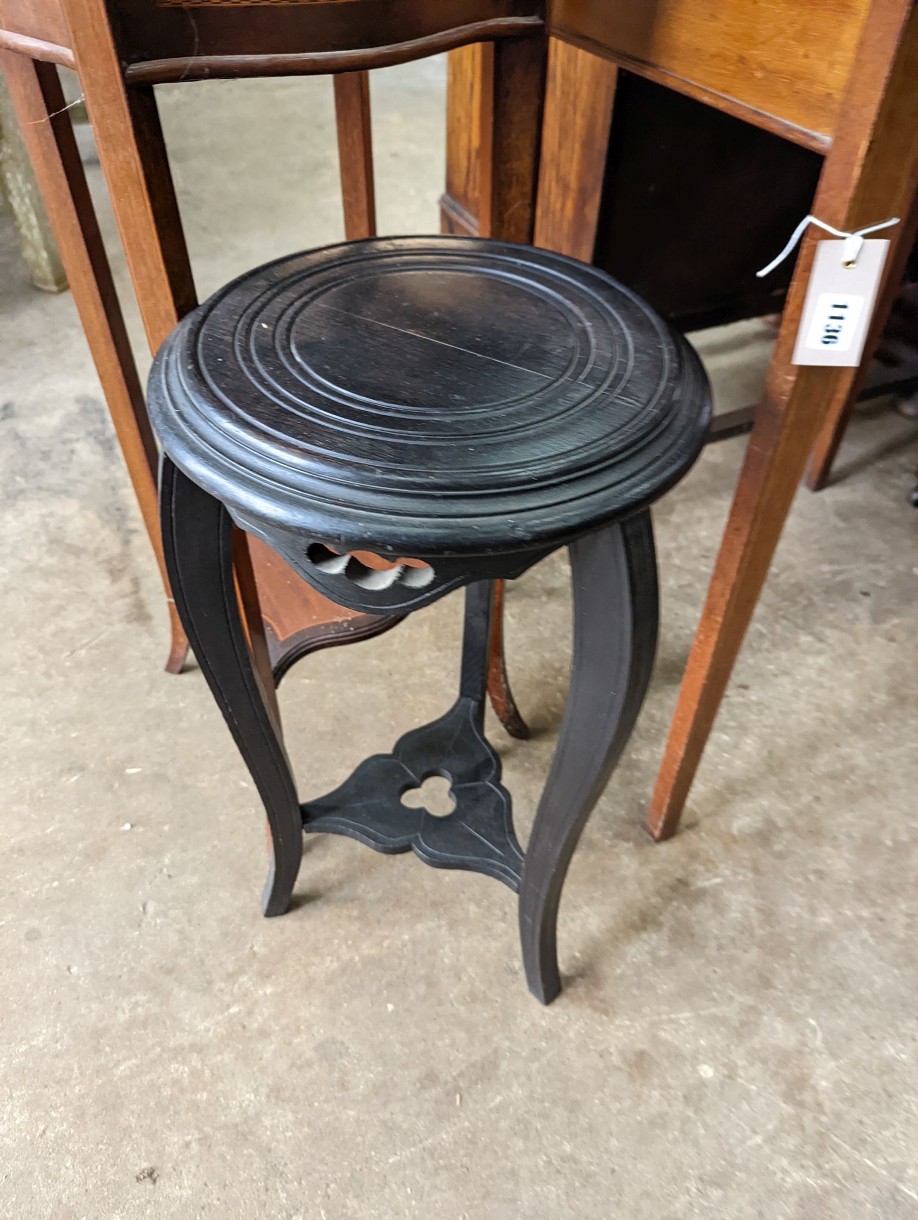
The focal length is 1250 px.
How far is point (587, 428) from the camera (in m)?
0.630
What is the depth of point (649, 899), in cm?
98.5
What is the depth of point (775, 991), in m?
0.926
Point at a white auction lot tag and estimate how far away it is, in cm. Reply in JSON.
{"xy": [839, 304], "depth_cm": 70.6}
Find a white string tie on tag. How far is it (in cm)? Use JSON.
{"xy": [829, 229], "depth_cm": 68.1}
